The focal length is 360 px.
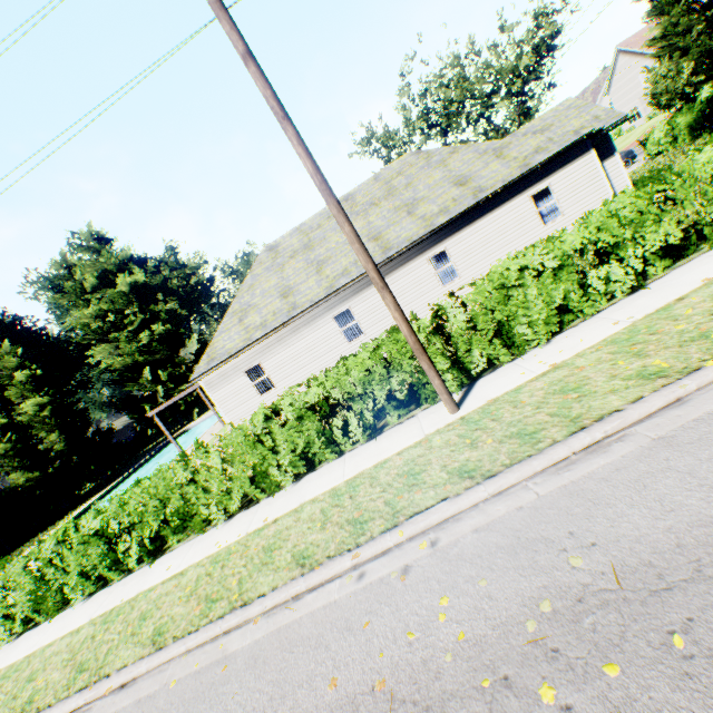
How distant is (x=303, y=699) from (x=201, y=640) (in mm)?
2336

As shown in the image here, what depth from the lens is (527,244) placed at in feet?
51.6

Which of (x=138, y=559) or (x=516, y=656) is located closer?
(x=516, y=656)

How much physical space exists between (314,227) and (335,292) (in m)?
5.70

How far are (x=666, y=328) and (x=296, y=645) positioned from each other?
259 inches

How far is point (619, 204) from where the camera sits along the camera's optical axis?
271 inches

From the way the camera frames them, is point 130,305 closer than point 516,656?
No

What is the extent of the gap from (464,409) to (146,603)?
6959 millimetres

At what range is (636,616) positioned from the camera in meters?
2.54

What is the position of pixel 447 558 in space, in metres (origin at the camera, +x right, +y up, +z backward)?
(1.00, -2.22, -3.92)

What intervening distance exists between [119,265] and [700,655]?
49259mm

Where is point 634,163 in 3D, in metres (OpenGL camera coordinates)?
(21.25, 14.77, -27.25)

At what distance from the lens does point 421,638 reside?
3268 mm

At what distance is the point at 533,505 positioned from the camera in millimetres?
3928

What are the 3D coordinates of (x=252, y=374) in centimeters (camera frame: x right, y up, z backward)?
(-512, -90, -1752)

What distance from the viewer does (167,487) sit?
26.3ft

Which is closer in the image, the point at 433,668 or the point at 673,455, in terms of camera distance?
the point at 433,668

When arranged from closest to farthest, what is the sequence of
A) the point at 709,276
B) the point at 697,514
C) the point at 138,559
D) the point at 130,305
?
the point at 697,514, the point at 709,276, the point at 138,559, the point at 130,305

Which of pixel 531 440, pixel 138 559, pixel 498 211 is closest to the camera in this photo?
pixel 531 440

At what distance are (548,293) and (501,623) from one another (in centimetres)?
585

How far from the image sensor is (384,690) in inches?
120

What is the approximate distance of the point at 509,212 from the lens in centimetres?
1548

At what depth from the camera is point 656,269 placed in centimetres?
703
